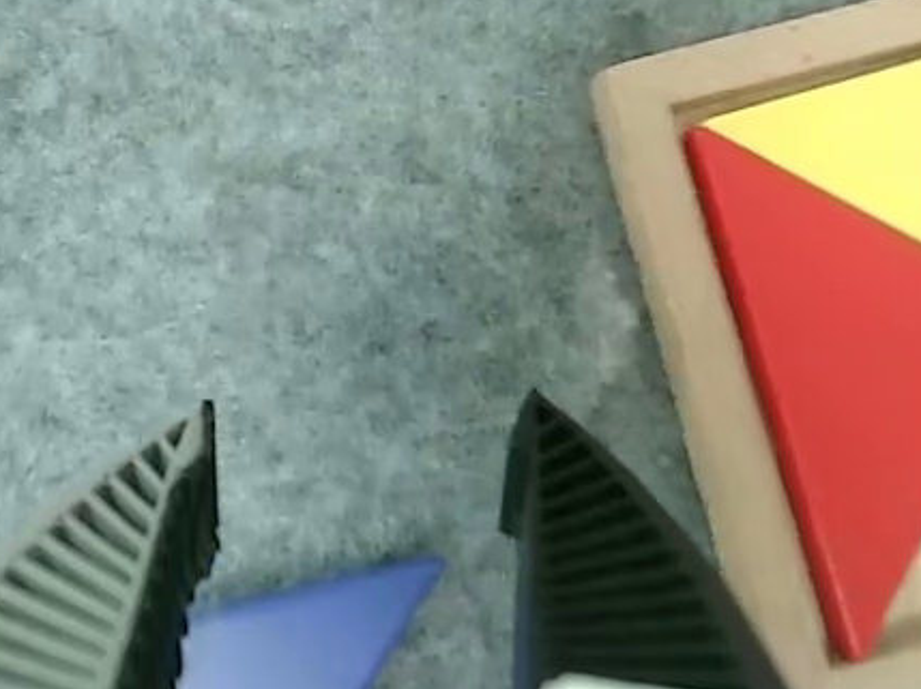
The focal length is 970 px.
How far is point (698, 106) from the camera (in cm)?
17.9
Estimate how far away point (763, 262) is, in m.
0.17
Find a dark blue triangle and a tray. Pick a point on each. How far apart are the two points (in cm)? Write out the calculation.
Dark blue triangle: pixel (288, 662), depth ≈ 16.9 cm
Tray: pixel (649, 189), depth ≈ 17.6 cm
Gap in the image plane ≈ 10.5 cm
Depth gap = 17.6 - 16.9 = 0.7 cm
Distance = sqrt(gap in the image plane^2 + depth gap^2) = sqrt(10.5^2 + 0.7^2) = 10.5 cm
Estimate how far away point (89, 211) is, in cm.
18.7
